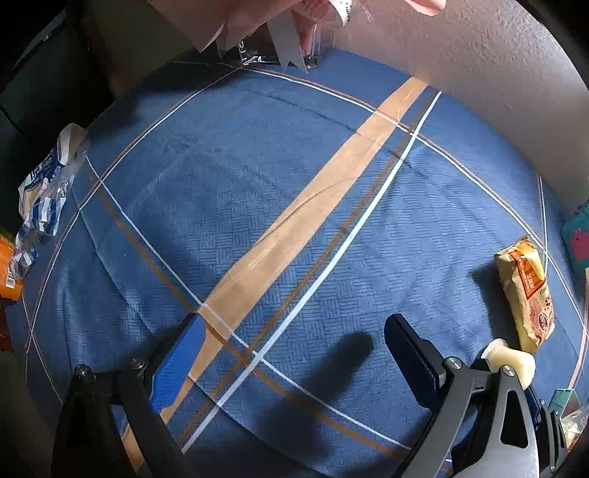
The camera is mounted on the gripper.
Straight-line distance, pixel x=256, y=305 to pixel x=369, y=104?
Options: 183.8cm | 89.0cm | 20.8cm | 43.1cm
20.8cm
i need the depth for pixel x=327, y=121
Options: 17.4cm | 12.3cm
17.4cm
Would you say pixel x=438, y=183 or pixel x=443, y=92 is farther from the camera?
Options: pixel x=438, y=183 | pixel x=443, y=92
pixel x=443, y=92
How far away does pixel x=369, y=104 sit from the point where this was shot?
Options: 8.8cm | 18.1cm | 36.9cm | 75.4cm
18.1cm
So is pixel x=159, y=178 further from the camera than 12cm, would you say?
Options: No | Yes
Yes
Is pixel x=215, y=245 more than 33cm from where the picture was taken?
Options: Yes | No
No
